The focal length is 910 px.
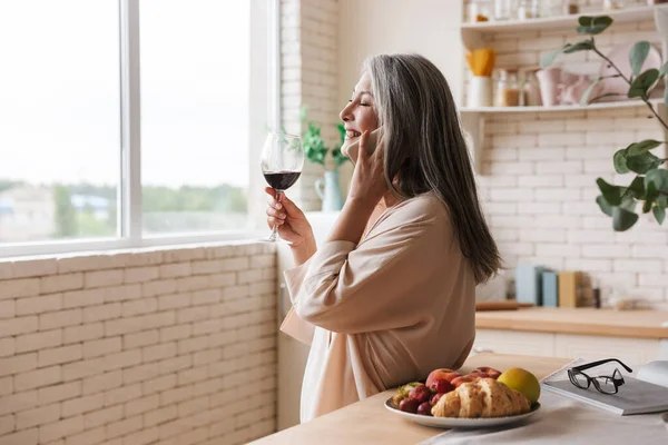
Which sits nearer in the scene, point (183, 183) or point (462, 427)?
point (462, 427)

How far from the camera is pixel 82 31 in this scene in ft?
12.7

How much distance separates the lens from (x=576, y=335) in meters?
4.04

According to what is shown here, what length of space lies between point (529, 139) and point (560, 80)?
15.0 inches

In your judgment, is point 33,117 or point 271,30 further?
point 271,30

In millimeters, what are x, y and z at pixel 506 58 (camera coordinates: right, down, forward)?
(916, -875, 4840)

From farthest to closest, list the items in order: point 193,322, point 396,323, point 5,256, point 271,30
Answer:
1. point 271,30
2. point 193,322
3. point 5,256
4. point 396,323

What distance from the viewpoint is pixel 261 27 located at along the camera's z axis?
5.02m

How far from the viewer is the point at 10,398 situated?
10.9ft

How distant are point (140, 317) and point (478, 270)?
6.91 feet

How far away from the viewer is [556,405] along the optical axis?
1.89 m

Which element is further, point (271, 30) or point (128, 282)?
point (271, 30)

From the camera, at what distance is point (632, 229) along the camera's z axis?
462cm

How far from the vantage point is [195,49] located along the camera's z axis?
180 inches

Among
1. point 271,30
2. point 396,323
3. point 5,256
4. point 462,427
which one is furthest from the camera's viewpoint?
point 271,30

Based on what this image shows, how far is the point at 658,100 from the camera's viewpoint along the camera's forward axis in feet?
13.7

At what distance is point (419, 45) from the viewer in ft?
16.5

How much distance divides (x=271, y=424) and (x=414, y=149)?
2991 mm

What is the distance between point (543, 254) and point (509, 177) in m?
0.45

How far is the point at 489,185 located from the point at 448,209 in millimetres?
2872

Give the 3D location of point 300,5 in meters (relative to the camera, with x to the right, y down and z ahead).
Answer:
(-0.19, -1.20, 5.01)

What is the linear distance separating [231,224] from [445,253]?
113 inches

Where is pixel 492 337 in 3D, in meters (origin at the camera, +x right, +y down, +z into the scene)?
(0.73, 0.53, 4.21)
